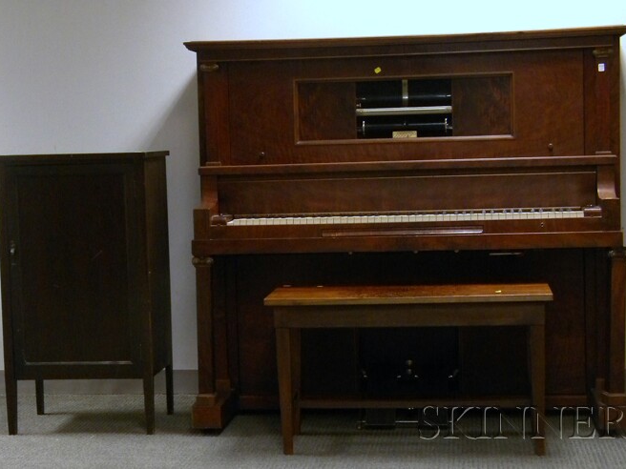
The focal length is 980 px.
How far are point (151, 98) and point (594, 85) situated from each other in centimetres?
193

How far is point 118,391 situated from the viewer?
180 inches

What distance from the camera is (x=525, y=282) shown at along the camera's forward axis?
3.76 meters

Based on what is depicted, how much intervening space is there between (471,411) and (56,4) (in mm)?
2577

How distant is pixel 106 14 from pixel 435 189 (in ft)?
5.73

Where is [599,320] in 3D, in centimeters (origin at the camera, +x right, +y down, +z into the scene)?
(114, 34, 391)

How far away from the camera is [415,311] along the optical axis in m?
3.44

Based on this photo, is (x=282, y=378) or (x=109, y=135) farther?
(x=109, y=135)

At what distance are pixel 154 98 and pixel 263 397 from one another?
1.43m

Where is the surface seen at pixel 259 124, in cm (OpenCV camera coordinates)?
(-22, -45, 396)

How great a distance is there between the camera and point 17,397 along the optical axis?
4.46m

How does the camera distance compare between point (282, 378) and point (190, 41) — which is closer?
point (282, 378)

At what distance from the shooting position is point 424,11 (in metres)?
4.23

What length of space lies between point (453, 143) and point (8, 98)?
208 cm

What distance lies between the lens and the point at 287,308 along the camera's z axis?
3473 millimetres

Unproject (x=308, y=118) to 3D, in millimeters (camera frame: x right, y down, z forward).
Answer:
(-17, -468, 3959)

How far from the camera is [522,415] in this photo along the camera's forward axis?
3.97 metres

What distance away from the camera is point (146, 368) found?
3.91 metres

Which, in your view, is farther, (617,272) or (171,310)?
(171,310)

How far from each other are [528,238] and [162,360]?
62.8 inches

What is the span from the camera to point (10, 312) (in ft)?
13.0
